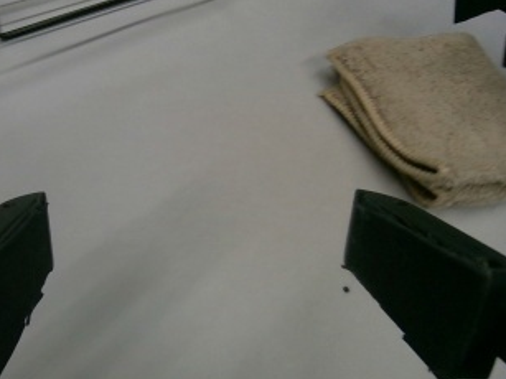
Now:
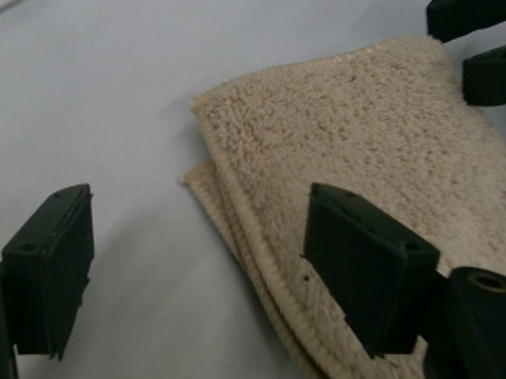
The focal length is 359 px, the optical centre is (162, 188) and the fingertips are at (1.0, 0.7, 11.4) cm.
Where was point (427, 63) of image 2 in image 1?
[468, 46]
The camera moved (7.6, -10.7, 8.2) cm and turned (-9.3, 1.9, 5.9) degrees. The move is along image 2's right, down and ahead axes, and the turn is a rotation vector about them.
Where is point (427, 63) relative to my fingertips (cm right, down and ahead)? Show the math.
Match in image 1: (468, 46)
Lens distortion: small
Without the rotation = (468, 46) rotated by (9.3, -1.9, -5.9) degrees = (454, -55)
Shift in y = -55 - 63 = -118 px
Pixels from centre = -55 - 188 = -243 px
Depth = (focal length * move down - pixels from centre * move ahead) / shift = (359 * (-10.7) - (-243) * 8.2) / (-118) = (-3841.3 - (-1992.6)) / (-118) = -1848.7 / (-118) = 15.7 cm
Right of the camera: about 11.8 cm
Down from the camera: about -5.5 cm
From the fingertips = (right, down, depth) - fingertips = (11.8, -5.5, 15.7) - (1.0, 0.7, 11.4) = (10.8, -6.2, 4.3) cm
If I closed now, would that point be between the fingertips? no
